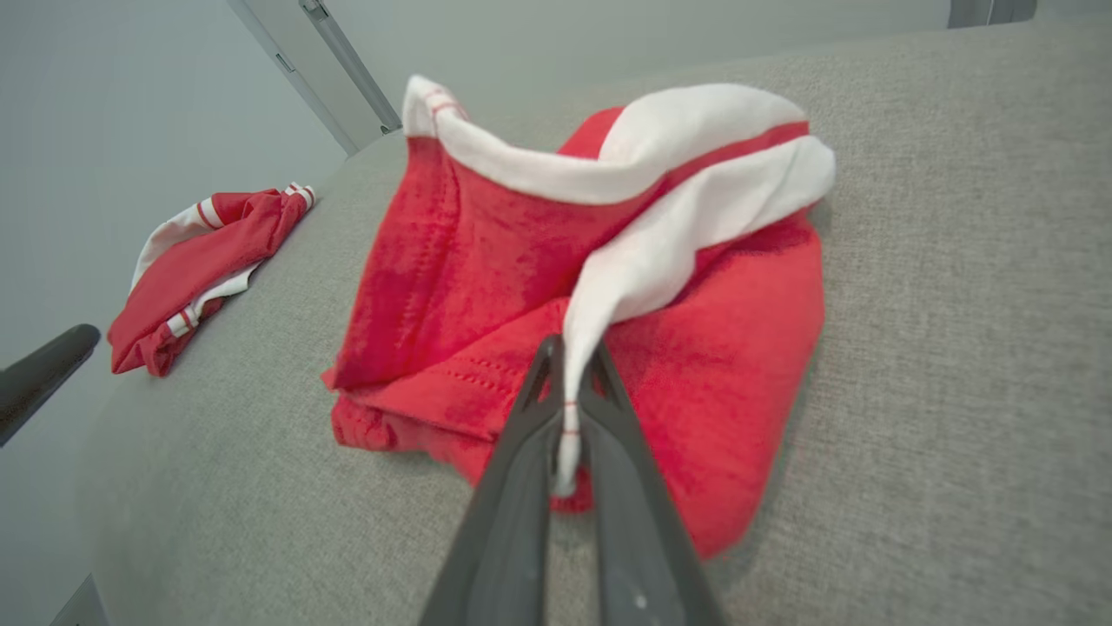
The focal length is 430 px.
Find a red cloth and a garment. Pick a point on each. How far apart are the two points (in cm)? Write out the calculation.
Red cloth: pixel (484, 246), depth: about 11.6 cm
Garment: pixel (504, 211), depth: about 10.6 cm
Offset in the image plane: about 1.0 cm
Depth offset = 11.6 - 10.6 = 1.0 cm
Total distance = sqrt(offset in the image plane^2 + depth offset^2) = sqrt(1.0^2 + 1.0^2) = 1.4 cm
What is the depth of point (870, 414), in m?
0.111
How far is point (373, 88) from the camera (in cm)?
92.3
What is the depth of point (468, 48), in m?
0.736
